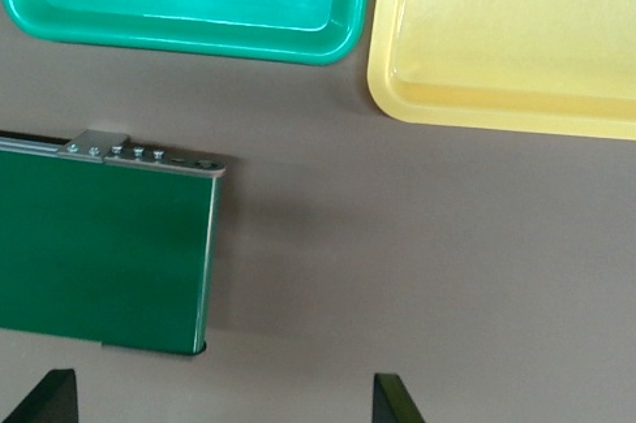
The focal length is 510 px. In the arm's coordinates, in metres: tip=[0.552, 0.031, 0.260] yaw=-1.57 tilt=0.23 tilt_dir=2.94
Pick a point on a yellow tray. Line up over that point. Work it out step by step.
Yellow tray: pixel (527, 1)
Where the gripper would land: (261, 166)
Offset right in the picture ~ 0.189 m
Offset up in the picture ~ 0.124 m
Picture right, in the arm's axes = (cos(yaw), sin(yaw)) = (cos(-1.57), sin(-1.57)) = (0.001, -1.000)
Picture up, in the arm's axes = (-sin(yaw), cos(yaw)) = (1.000, 0.001)
Move = offset right * picture right + offset up * picture up = 0.189 * (0.001, -1.000) + 0.124 * (1.000, 0.001) = (0.124, -0.189) m
New position = tip + move = (0.552, 0.031) + (0.124, -0.189) = (0.676, -0.158) m
Length of the move = sqrt(0.124**2 + (-0.189)**2) = 0.226 m
Lined up to begin with (within 0.02 m)? 0.226 >= 0.02, so no
